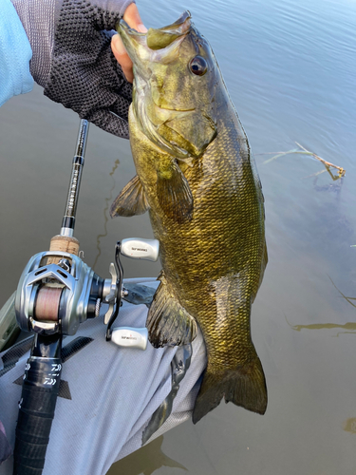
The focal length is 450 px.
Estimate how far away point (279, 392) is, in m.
0.525
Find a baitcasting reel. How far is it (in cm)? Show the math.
Position in the image: (76, 293)
Edge pixels: (15, 306), (156, 258)
Span in pixels = sqrt((156 - 15)**2 + (306 - 258)**2) = 149 px
Physical span ~ 11.0 cm
Depth = focal length * physical span / span in pixels = 450 * 11.0 / 149 = 33.2 cm
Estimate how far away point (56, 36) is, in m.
0.384
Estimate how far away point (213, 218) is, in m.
0.375
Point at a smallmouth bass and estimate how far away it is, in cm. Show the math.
Position in the image: (196, 208)
Edge pixels: (168, 26), (234, 402)
Span in pixels = sqrt((234 - 168)**2 + (402 - 26)**2) = 382 px
Physical span ~ 32.3 cm
Depth = focal length * physical span / span in pixels = 450 * 32.3 / 382 = 38.0 cm
